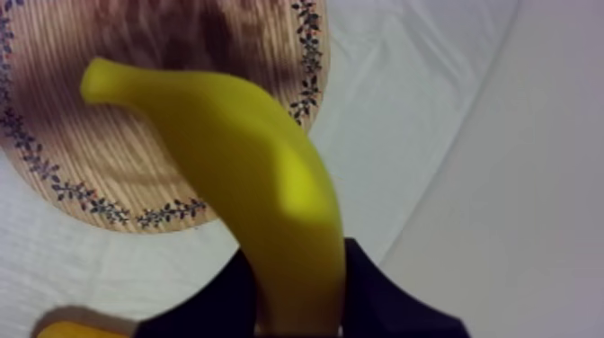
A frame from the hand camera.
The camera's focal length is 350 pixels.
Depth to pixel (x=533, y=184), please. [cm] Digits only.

39.7

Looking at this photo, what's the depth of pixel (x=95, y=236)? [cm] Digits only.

28.1

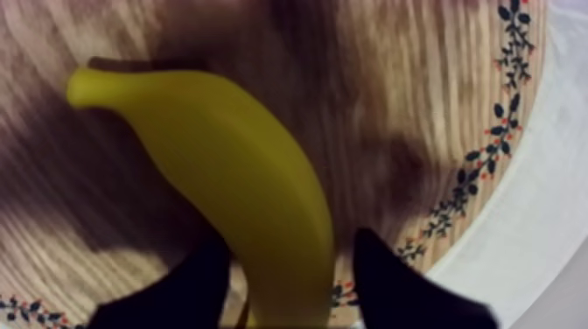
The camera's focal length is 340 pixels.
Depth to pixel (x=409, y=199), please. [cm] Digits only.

13.6

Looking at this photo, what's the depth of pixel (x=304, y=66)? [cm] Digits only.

10.4

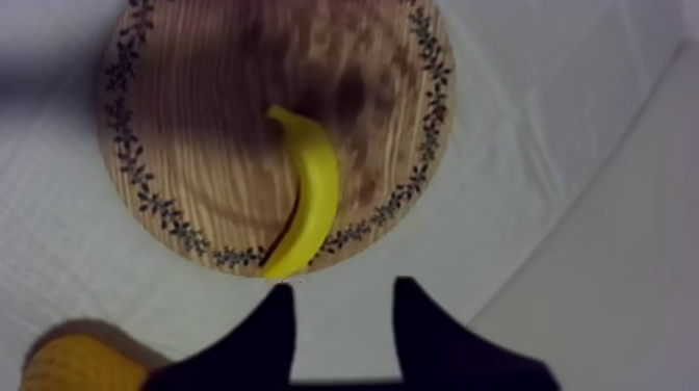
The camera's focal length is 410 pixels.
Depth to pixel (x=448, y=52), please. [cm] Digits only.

34.1

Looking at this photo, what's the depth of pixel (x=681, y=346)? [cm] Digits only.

36.5

